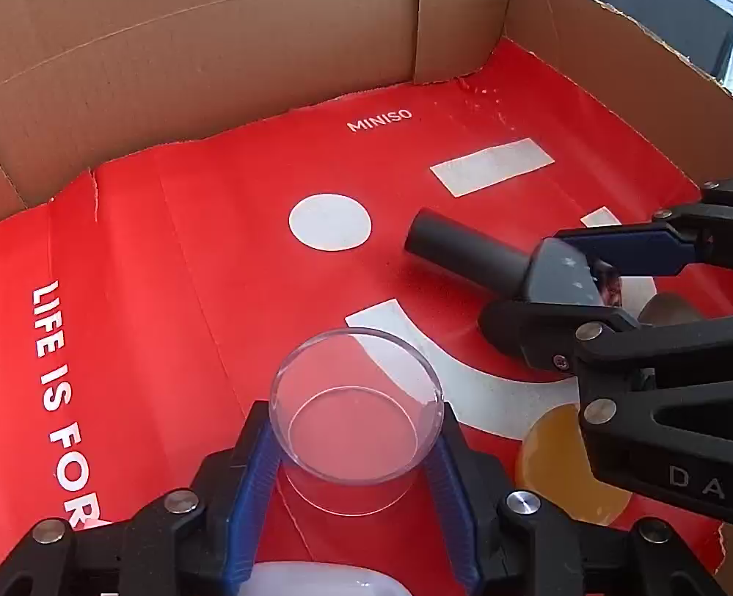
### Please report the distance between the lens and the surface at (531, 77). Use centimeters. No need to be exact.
22 cm

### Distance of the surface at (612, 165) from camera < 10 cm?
No

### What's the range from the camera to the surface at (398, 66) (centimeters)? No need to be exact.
22 cm

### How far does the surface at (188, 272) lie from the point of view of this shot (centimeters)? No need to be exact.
15 cm

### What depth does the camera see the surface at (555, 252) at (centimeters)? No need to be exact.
14 cm

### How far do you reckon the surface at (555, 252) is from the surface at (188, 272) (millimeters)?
128 mm

